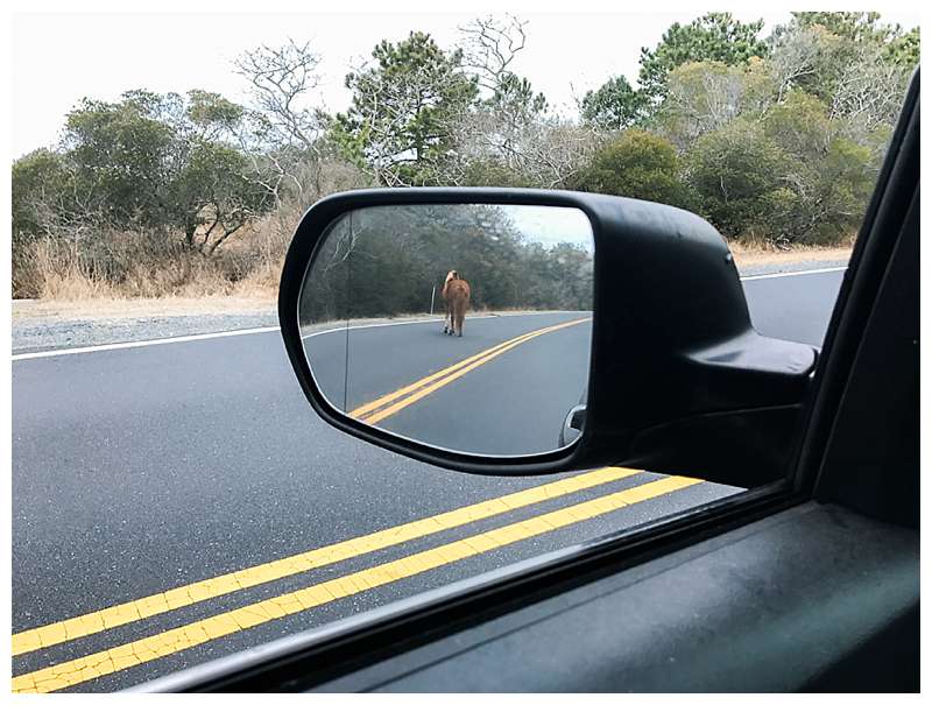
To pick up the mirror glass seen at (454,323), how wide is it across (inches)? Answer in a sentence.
The mirror glass seen at (454,323) is approximately 6.9 inches in width.
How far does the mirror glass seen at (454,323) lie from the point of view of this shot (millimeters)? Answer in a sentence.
The estimated depth of the mirror glass seen at (454,323) from the camera is 741 millimeters.
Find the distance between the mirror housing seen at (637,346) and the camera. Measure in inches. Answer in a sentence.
The distance from the camera to the mirror housing seen at (637,346) is 25.7 inches.
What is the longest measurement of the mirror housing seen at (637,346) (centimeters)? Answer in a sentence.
Measured along its longest side, the mirror housing seen at (637,346) is about 28.3 centimeters.
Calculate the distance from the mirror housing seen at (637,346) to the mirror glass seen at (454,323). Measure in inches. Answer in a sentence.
Measured point to point, the mirror housing seen at (637,346) and the mirror glass seen at (454,323) are 5.2 inches apart.
